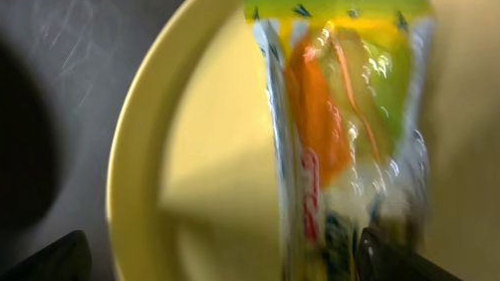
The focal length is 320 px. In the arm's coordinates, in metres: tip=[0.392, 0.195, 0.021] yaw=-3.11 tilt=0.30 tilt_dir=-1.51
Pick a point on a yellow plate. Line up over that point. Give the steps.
Yellow plate: at (192, 204)
Spot straight below the gripper: (217, 221)
Error right in the picture ≈ -0.009 m
Error up in the picture ≈ 0.006 m
Picture right, in the arm's axes = (cos(yaw), sin(yaw)) = (cos(-3.11), sin(-3.11)) = (-1.000, -0.032)
Picture up, in the arm's axes = (-sin(yaw), cos(yaw)) = (0.032, -1.000)
Move = error right * picture right + error up * picture up = -0.009 * (-1.000, -0.032) + 0.006 * (0.032, -1.000) = (0.009, -0.006) m
New position = tip + move = (0.392, 0.195) + (0.009, -0.006) = (0.401, 0.189) m
Length of the move = sqrt(0.009^2 + (-0.006)^2) = 0.011 m
Lined up already (within 0.02 m)? 0.011 < 0.02, so yes
